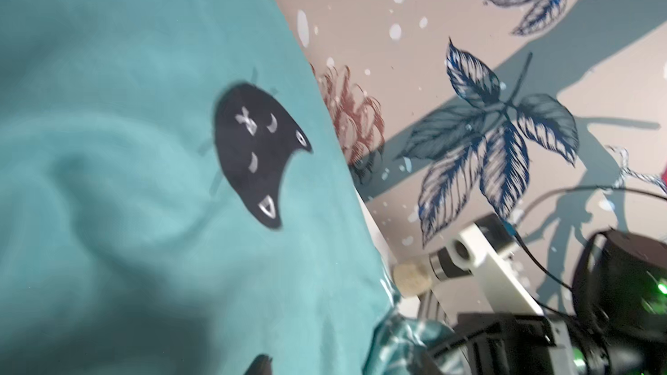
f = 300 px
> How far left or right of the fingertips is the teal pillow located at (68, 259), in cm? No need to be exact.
Left by 7 centimetres.
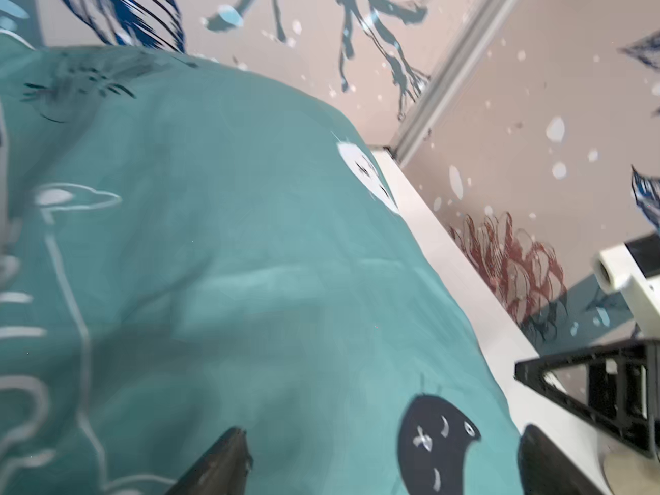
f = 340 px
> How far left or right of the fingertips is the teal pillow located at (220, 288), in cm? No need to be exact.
Left by 8 centimetres.
